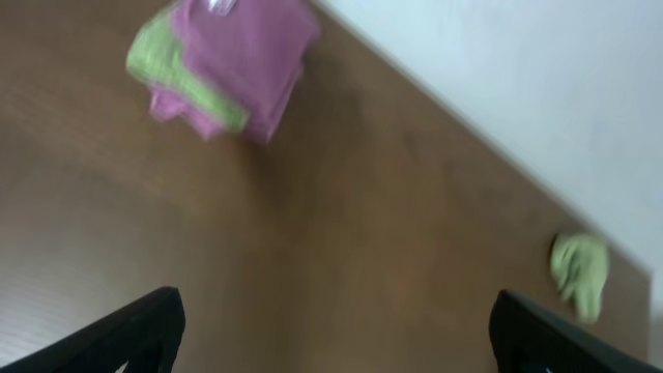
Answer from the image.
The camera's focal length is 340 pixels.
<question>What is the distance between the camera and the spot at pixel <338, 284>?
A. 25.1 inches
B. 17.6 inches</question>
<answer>B.</answer>
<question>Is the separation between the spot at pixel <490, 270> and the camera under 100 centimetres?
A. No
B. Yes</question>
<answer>B.</answer>
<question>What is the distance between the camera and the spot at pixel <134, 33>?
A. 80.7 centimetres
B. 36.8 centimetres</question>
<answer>B.</answer>
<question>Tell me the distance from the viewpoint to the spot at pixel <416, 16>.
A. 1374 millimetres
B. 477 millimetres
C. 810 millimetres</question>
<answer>B.</answer>
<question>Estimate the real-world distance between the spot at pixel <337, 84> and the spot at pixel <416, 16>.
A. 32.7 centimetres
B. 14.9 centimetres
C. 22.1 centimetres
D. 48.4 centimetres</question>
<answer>B.</answer>
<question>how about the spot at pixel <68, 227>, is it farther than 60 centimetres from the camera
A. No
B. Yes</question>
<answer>A.</answer>
